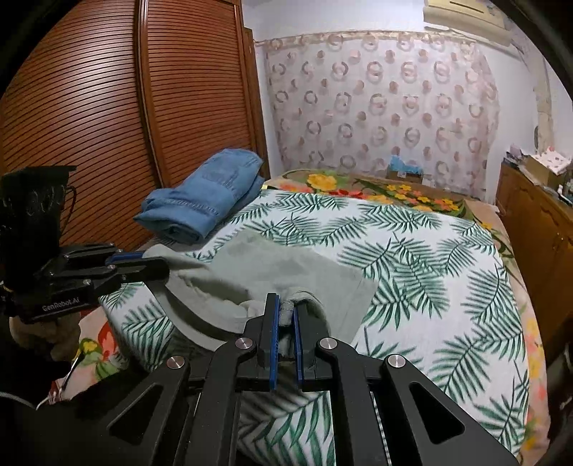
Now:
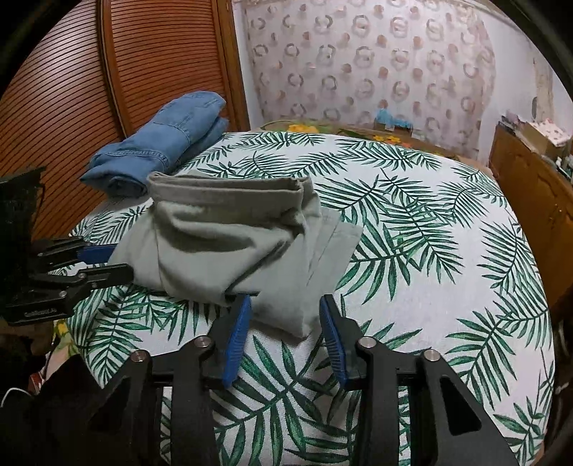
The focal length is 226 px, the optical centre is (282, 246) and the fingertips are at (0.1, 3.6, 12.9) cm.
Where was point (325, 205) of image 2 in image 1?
[352, 265]
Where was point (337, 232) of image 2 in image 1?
[360, 284]
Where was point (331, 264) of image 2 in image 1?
[357, 307]
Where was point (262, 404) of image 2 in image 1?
[297, 404]
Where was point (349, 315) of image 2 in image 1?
[370, 339]
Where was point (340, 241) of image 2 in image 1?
[363, 291]
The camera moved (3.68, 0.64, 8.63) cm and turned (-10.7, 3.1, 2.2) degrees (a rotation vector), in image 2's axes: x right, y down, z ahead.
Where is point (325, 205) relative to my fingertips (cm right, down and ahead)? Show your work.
Same point in image 1: (352, 265)
Lens distortion: too large to triangulate
Depth by eye: about 23.0 cm
Right of the camera: about 4.5 cm
Down from the camera: about -4.3 cm
Offset = (right, down, depth) - fingertips = (4.5, -4.3, 23.0) - (0.1, 3.6, 12.9) = (4.4, -7.9, 10.1) cm
Between the fingers? no
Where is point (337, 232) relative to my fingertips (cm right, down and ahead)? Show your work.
Same point in image 1: (360, 284)
Lens distortion: too large to triangulate
Depth by eye: about 19.0 cm
Right of the camera = (x - centre x) * depth / focal length = (337 - 282) * 19.0 / 226 = 4.6 cm
Down from the camera = (y - centre y) * depth / focal length = (232 - 246) * 19.0 / 226 = -1.2 cm
Offset = (right, down, depth) - fingertips = (4.6, -1.2, 19.0) - (0.1, 3.6, 12.9) = (4.5, -4.8, 6.1) cm
Between the fingers? no
